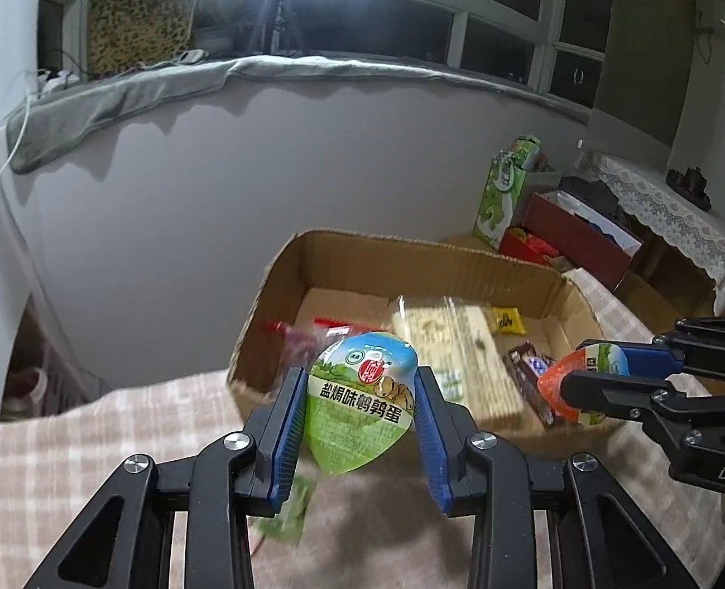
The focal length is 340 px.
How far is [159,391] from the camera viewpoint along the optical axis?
0.727 feet

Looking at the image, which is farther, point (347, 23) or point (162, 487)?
point (347, 23)

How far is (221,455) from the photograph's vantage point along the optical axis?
0.071 metres

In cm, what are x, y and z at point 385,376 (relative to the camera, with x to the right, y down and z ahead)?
(0.8, 2.7, 11.1)

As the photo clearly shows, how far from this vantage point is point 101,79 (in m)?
0.660

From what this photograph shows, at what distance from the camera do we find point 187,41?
0.759m

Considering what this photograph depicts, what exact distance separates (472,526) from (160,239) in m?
0.610

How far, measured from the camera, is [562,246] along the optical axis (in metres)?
0.754

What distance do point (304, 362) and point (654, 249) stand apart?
1.540 meters

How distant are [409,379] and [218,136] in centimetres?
53.0

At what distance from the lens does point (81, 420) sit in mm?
180

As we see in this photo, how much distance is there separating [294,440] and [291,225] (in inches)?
23.67

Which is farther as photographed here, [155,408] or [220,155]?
[220,155]

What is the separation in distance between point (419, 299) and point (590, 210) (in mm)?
829

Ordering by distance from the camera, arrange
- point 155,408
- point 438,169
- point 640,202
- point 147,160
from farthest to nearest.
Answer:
point 640,202, point 438,169, point 147,160, point 155,408

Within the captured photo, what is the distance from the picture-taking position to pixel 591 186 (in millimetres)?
923

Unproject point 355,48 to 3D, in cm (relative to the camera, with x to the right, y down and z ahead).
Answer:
(-2.8, -98.4, 112.4)

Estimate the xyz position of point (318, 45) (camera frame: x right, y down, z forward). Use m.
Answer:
(-0.167, -0.947, 1.052)

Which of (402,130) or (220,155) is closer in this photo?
(220,155)

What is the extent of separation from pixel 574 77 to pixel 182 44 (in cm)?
208.9

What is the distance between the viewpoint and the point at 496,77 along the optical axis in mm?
1476

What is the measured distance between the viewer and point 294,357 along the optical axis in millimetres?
207

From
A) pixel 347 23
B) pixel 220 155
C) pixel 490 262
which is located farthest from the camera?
pixel 347 23
